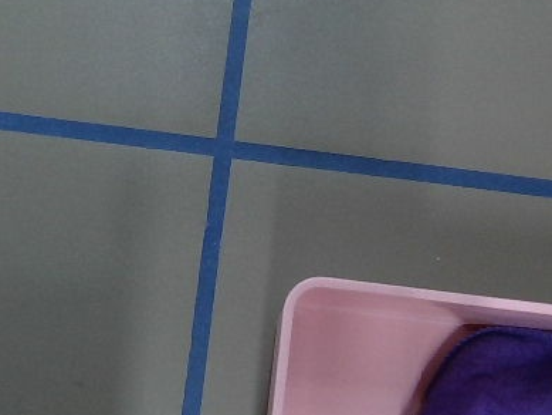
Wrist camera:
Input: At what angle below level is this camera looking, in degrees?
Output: 80
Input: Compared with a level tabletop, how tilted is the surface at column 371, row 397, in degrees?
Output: 1
